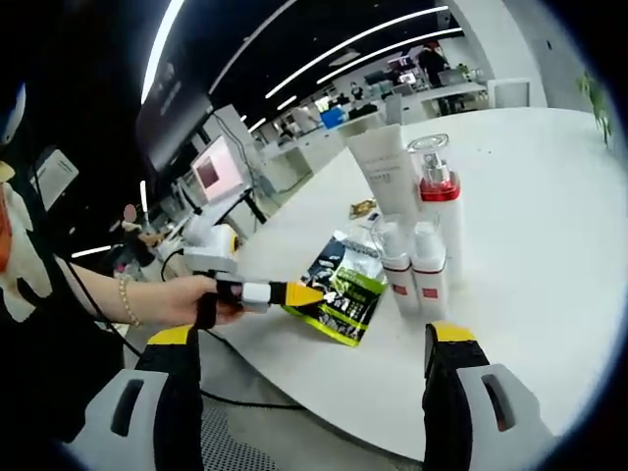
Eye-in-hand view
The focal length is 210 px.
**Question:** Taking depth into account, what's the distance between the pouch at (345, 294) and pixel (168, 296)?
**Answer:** 230 mm.

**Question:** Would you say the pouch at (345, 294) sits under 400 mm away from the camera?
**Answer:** Yep.

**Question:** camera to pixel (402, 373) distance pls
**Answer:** 159 mm.

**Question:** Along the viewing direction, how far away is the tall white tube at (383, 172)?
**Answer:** 181 mm.

